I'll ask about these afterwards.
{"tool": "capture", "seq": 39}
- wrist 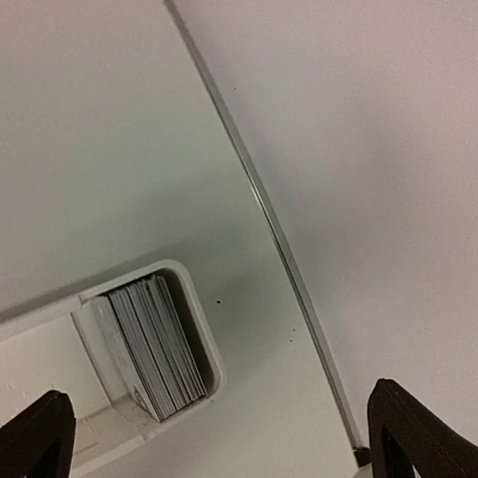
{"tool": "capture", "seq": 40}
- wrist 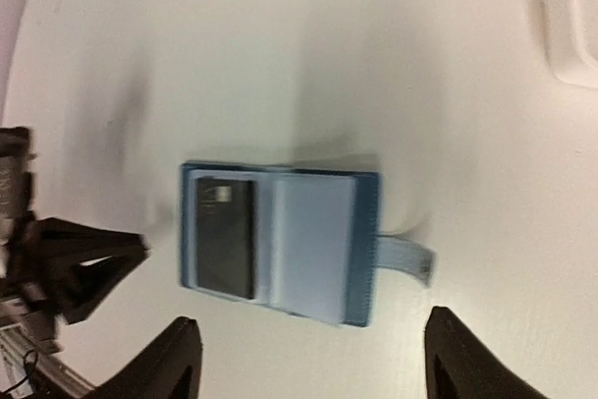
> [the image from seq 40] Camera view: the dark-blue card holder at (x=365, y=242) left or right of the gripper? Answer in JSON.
{"answer": "right"}
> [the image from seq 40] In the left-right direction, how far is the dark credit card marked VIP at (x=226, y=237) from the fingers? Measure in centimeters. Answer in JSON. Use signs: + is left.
{"left_cm": 5.6}
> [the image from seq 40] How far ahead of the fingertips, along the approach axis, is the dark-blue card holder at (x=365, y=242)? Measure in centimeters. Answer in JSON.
{"answer_cm": 10.3}
